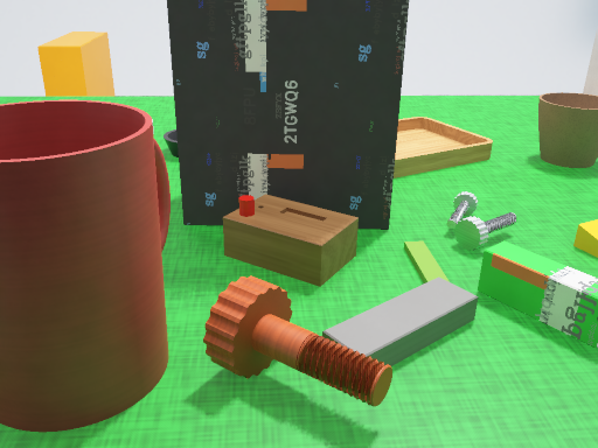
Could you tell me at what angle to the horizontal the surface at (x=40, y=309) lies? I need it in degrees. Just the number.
89
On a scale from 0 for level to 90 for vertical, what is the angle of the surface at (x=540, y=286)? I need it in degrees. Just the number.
90
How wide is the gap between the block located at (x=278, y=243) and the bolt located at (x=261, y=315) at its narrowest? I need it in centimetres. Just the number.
6
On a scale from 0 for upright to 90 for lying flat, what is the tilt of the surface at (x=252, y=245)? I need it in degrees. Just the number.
0
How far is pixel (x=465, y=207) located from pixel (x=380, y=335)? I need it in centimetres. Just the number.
21
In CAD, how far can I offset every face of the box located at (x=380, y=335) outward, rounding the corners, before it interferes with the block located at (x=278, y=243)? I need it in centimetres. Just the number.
6
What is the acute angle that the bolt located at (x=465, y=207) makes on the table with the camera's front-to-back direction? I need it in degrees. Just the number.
27
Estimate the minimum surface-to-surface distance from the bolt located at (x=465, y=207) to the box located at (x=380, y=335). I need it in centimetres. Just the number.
10
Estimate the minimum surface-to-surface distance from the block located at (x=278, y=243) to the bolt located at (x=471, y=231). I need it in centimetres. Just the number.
8
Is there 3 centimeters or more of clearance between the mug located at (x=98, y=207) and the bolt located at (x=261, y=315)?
no
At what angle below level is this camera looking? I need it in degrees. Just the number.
25
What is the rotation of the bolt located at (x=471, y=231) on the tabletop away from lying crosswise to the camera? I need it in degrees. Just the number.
36
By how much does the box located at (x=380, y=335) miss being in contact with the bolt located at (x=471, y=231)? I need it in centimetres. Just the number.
7
